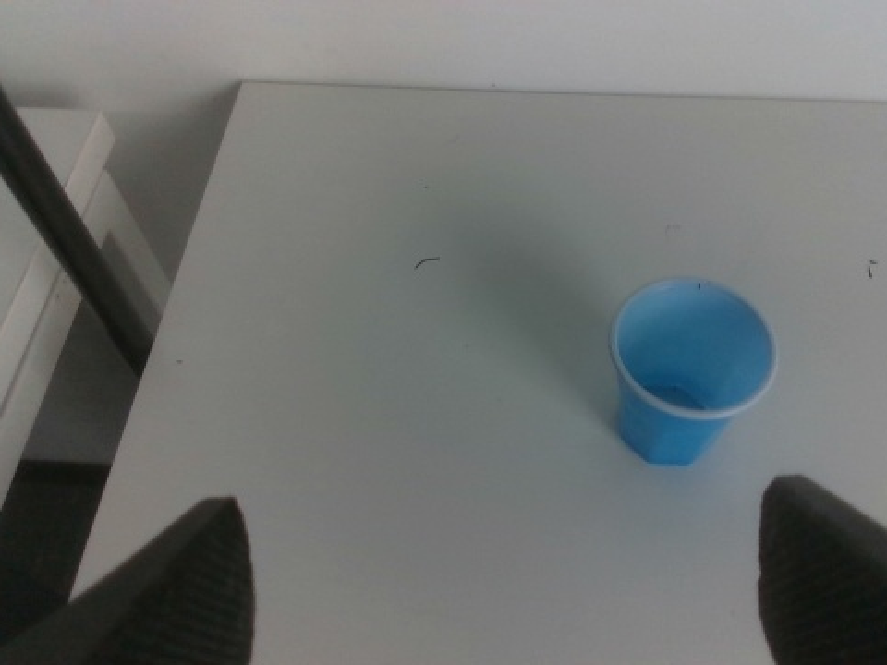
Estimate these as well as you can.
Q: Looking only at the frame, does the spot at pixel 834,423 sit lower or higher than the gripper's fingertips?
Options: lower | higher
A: higher
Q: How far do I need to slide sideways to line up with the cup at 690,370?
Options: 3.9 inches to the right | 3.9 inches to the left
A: 3.9 inches to the right
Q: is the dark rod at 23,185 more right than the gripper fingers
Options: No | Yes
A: No
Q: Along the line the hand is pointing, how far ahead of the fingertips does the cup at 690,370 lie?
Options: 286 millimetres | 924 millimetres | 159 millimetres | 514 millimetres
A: 286 millimetres
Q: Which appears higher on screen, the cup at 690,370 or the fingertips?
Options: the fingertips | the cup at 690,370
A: the cup at 690,370
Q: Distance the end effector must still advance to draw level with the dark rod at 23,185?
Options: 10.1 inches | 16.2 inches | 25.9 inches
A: 10.1 inches
